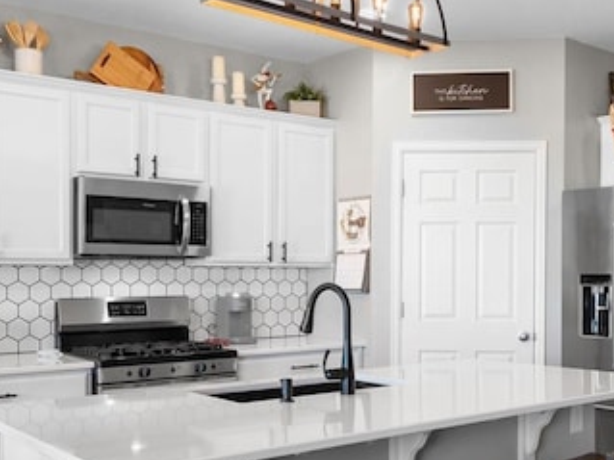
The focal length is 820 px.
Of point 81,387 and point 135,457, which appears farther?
point 81,387

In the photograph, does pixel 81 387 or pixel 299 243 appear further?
pixel 299 243

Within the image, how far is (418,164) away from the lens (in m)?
4.97

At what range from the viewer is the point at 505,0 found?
4.25 metres

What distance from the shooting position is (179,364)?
4.27 m

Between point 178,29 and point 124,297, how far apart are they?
1585 millimetres

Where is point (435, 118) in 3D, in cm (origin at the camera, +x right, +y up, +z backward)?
(79, 68, -498)

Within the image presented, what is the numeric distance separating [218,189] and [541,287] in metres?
1.98

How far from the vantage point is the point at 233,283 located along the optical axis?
522 cm

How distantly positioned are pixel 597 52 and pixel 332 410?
3.58m

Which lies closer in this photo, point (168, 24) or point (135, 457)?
point (135, 457)

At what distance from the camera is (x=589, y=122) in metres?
4.93

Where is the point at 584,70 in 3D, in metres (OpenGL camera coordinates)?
(1.69, 0.98, -4.91)

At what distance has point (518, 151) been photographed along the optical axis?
4.83 metres

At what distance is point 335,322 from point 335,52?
1.74 m

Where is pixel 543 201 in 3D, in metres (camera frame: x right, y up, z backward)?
(1.41, 0.18, -4.77)

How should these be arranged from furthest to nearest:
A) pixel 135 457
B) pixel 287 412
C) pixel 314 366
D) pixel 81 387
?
pixel 314 366 → pixel 81 387 → pixel 287 412 → pixel 135 457

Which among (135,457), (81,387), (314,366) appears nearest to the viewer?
(135,457)

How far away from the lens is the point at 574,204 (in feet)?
15.3

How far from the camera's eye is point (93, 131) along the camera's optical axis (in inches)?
176

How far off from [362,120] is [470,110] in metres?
0.68

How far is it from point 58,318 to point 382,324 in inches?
71.6

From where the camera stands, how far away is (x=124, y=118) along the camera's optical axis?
457cm
